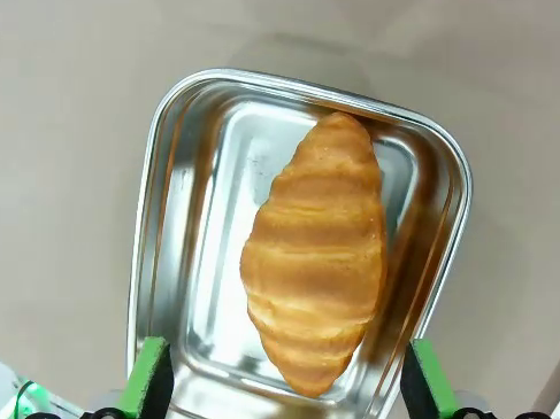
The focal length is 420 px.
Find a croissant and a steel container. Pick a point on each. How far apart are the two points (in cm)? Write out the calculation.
Croissant: pixel (314, 250), depth ≈ 17.5 cm
Steel container: pixel (156, 274), depth ≈ 19.2 cm
Gap across the image ≈ 7.6 cm
Depth gap = 19.2 − 17.5 = 1.7 cm
Straight-line distance = √(gap across the image² + depth gap²) = √(7.6² + 1.7²) = 7.8 cm
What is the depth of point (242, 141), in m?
0.205
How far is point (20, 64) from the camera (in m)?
0.220
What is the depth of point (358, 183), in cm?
17.5
